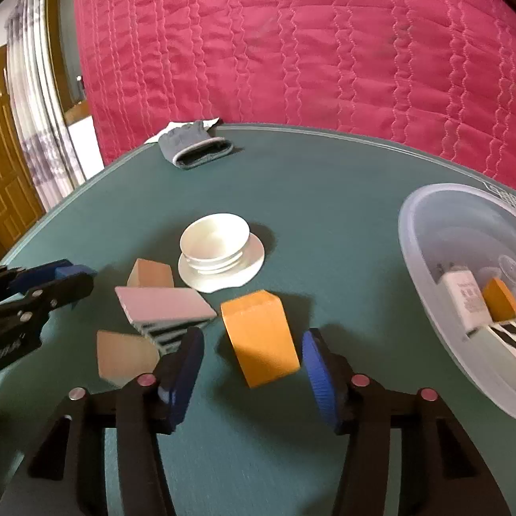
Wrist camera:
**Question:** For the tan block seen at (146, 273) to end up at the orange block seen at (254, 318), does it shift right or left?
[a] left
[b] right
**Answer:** b

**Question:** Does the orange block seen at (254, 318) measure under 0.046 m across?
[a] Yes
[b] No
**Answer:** a

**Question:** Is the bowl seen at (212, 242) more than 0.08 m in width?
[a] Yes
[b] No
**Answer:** b

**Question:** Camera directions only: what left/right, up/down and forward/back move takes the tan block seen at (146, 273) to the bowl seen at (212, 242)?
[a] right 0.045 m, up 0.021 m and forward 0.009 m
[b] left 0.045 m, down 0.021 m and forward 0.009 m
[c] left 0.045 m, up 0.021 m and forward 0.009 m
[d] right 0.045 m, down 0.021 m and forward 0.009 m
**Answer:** a

